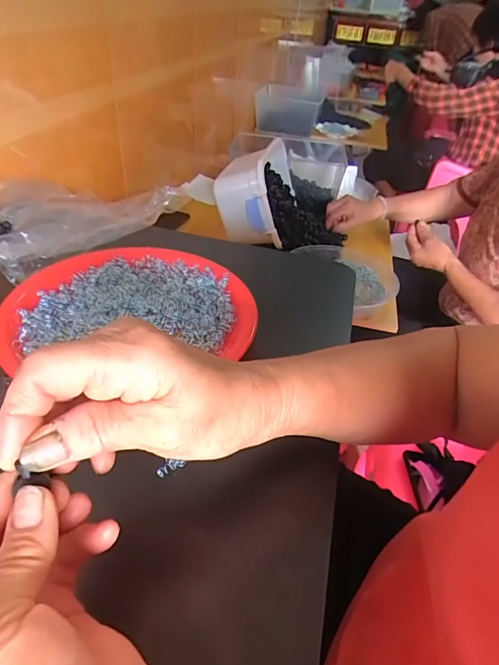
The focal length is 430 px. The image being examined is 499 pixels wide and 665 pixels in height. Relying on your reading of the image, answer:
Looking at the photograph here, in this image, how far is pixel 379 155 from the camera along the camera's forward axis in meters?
2.06

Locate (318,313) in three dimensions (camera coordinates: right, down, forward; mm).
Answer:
(92, -26, 573)

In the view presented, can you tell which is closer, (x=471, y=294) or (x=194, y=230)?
(x=471, y=294)

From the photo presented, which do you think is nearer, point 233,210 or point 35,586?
point 35,586

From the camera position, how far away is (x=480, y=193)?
1.03 metres

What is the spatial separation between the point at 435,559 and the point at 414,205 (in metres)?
1.01

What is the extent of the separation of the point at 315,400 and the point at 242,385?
0.05 metres

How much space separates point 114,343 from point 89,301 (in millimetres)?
264

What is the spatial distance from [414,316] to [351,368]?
0.95 metres

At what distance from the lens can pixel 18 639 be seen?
0.450 feet

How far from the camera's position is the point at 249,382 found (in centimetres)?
22.4

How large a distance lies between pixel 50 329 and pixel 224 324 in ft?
0.53

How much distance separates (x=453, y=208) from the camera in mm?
1134

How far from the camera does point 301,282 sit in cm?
54.3

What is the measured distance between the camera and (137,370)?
18.2 centimetres

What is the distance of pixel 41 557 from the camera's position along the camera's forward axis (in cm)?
16.8

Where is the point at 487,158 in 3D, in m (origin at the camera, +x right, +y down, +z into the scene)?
(1.145, -0.837, 2.057)

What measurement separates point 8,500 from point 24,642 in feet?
0.22

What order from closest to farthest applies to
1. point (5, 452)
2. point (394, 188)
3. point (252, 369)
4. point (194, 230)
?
point (5, 452)
point (252, 369)
point (194, 230)
point (394, 188)

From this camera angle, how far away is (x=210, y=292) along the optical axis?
1.485ft

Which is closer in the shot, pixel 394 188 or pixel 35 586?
pixel 35 586

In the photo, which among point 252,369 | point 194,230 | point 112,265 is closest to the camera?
point 252,369

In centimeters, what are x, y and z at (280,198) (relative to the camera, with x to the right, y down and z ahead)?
(7.6, -32.2, 102.9)
